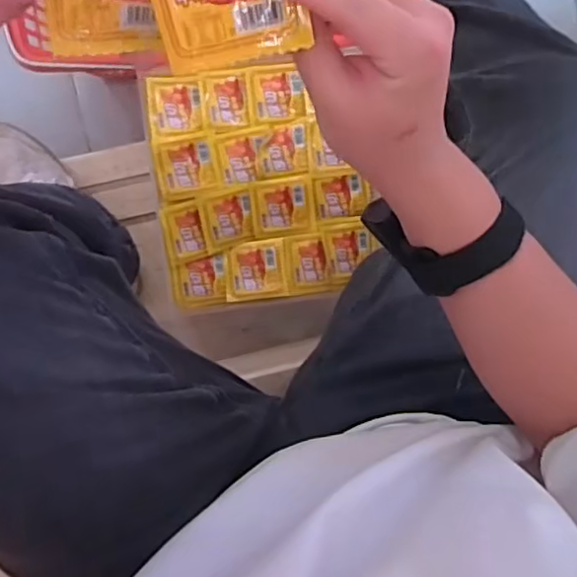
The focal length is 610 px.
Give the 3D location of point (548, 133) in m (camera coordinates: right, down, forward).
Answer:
(0.226, -0.134, 0.530)

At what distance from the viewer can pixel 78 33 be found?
278mm

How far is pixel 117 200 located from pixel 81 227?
243 millimetres

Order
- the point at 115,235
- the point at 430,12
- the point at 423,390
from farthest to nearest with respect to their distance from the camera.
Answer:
the point at 115,235, the point at 423,390, the point at 430,12

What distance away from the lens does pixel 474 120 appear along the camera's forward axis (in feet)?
1.94

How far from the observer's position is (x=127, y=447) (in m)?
0.36

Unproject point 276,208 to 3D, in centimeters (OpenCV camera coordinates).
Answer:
(-1.3, -9.0, 68.2)

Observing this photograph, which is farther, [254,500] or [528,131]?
[528,131]

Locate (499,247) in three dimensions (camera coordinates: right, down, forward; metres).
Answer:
(0.124, -0.024, 0.359)

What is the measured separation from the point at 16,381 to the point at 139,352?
0.306ft

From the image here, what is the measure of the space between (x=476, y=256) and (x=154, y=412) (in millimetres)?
218

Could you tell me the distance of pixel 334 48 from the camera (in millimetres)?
289

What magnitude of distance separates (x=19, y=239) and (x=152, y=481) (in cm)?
16.6

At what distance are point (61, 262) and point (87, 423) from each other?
94 mm

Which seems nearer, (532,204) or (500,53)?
(532,204)

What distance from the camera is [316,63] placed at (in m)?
0.28

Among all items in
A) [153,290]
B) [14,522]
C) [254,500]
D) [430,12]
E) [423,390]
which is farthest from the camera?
[153,290]

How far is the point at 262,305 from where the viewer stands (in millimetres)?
709

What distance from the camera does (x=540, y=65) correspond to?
1.894 ft

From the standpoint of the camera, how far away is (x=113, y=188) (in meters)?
0.76

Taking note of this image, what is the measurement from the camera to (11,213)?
0.35 meters

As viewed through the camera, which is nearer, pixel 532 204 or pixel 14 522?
pixel 14 522

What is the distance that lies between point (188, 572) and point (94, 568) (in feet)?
0.28
